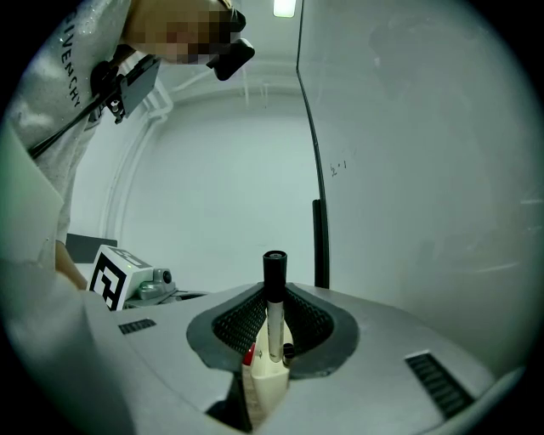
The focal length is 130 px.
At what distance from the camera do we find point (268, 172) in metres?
1.567

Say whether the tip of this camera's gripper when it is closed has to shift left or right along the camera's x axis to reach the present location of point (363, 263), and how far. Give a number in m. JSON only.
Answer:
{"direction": "right", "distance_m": 0.103}

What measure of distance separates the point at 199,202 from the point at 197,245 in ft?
1.721

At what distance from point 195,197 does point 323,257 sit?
1671 millimetres

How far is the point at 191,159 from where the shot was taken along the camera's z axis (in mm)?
1592

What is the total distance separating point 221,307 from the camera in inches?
2.52

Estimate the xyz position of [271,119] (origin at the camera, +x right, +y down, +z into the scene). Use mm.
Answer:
(-23, -1587, 1809)

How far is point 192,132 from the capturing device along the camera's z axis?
5.597ft

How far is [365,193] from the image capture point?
0.116 metres

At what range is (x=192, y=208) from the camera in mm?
1439

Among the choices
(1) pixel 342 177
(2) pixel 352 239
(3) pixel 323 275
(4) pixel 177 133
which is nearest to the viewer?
(2) pixel 352 239

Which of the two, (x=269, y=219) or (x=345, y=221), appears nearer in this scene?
(x=345, y=221)

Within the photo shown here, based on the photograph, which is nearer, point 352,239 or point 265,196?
point 352,239

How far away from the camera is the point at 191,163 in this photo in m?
1.576

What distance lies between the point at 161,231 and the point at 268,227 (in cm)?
139.3

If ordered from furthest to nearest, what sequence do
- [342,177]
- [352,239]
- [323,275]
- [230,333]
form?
[323,275] → [342,177] → [352,239] → [230,333]

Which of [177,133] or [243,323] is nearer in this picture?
[243,323]

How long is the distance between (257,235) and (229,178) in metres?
0.786

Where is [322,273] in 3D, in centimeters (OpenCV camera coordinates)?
(8.7, 10.0, 20.8)

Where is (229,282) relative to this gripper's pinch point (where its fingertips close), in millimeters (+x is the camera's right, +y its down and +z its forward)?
(-465, 671, 1179)

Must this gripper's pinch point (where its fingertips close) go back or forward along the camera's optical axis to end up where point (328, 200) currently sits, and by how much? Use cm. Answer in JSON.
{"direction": "forward", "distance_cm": 9.9}

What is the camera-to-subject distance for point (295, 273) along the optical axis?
1329 millimetres

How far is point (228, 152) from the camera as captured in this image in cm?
162.0

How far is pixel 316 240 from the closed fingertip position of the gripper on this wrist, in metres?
0.154

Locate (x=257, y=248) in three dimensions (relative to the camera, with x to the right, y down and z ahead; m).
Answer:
(-0.163, 0.348, 1.369)

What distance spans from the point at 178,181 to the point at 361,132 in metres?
2.017

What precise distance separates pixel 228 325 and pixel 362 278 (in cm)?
13.4
